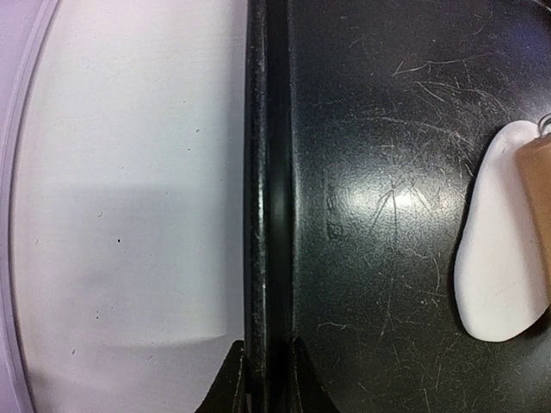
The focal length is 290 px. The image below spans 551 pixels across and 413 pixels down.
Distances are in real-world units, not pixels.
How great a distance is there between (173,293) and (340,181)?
0.073m

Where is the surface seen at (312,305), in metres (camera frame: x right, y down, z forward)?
(0.016, 0.035, 0.095)

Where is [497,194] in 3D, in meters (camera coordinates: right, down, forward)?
(0.094, -0.003, 0.094)

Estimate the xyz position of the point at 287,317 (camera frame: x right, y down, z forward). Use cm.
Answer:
(0.7, 3.9, 9.3)

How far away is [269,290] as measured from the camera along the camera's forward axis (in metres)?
0.080

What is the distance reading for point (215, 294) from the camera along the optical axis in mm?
101

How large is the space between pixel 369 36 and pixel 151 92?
93 millimetres

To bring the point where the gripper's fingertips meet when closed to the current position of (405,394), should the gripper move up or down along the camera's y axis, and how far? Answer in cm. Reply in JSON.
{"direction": "down", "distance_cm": 2.5}

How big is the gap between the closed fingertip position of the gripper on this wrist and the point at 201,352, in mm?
26

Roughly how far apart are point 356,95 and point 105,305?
0.129 metres

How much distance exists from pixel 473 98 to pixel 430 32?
0.036 metres

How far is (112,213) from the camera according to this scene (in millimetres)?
104

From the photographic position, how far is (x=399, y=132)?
9.9cm

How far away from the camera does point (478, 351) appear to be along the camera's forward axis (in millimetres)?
90

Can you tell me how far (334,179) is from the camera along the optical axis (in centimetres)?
9.9

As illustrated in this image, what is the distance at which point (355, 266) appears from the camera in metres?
0.096

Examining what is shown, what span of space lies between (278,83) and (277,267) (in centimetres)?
6.3

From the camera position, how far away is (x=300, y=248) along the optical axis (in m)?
0.097

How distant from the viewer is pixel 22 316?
102 mm

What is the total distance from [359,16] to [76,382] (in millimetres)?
210

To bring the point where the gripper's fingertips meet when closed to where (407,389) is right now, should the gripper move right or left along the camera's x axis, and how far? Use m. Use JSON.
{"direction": "right", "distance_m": 0.056}

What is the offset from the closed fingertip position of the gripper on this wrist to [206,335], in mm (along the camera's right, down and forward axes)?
(-23, -2, 7)
